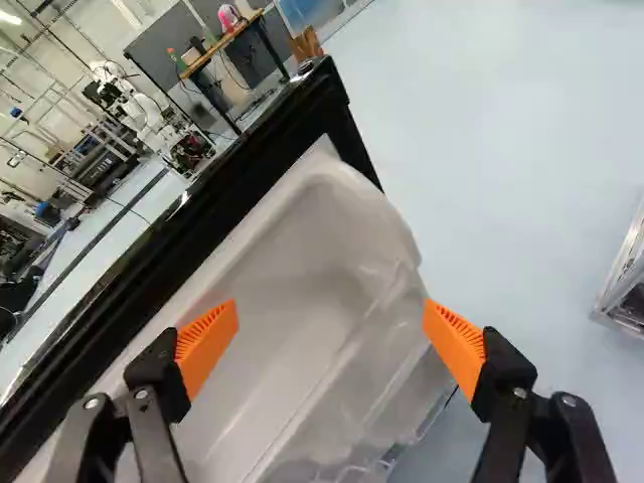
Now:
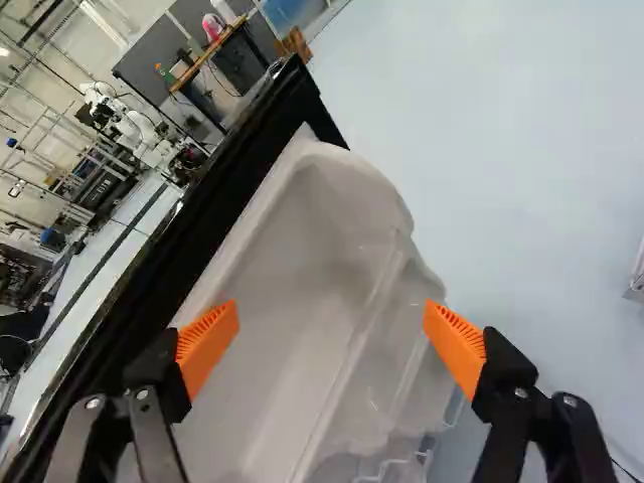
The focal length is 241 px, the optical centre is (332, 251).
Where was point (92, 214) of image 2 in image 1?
[89, 192]
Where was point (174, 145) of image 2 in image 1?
[178, 131]
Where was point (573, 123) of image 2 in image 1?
[563, 148]
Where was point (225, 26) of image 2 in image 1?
[241, 18]
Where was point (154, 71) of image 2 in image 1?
[165, 56]
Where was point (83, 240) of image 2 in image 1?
[78, 217]
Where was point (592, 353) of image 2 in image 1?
[554, 369]
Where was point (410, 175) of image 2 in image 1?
[404, 184]
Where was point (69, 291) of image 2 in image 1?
[60, 266]
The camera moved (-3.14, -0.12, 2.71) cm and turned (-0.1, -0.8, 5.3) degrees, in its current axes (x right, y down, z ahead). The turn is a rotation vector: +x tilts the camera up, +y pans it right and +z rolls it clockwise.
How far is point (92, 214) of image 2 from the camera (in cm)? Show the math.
Same point in image 1: (89, 192)
Lens distortion: small
With the camera's turn undone = (89, 192) rotated by (0.1, 0.8, -5.3) degrees = (91, 215)
Parallax in x = 91 - 92 = -1 px, too small to triangulate
Depth ≈ 439.7 cm
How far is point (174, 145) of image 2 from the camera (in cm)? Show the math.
Same point in image 1: (178, 131)
Lens distortion: small
With the camera's turn undone = (178, 131) rotated by (0.1, 0.8, -5.3) degrees = (172, 146)
Parallax in x = 172 - 174 = -2 px, too small to triangulate
Depth ≈ 234.4 cm
